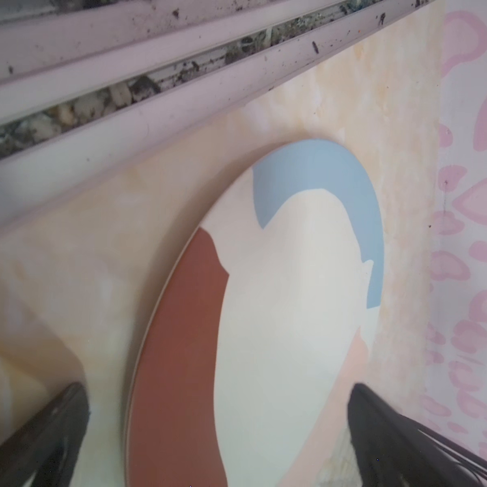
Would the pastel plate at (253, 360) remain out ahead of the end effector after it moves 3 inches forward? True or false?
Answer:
False.
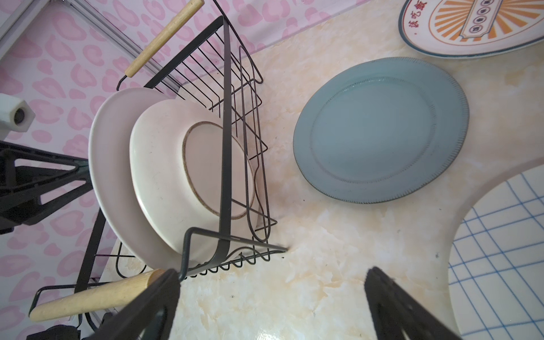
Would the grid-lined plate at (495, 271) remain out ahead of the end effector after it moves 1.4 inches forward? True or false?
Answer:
True.
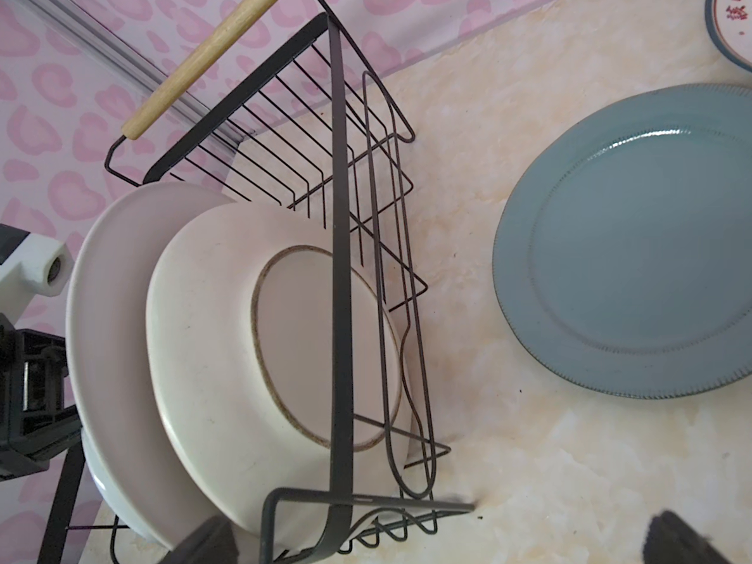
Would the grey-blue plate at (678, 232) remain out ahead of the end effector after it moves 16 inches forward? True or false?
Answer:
False.
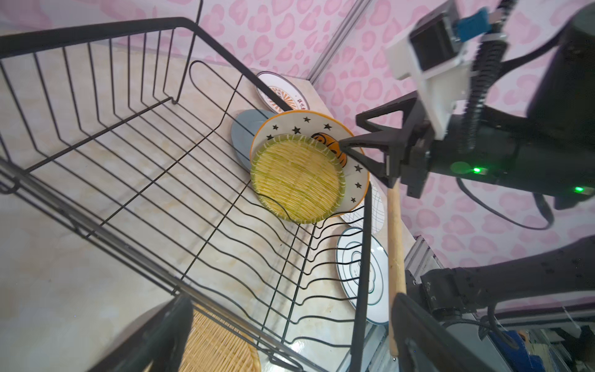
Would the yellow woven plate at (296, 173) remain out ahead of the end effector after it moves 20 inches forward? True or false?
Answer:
False.
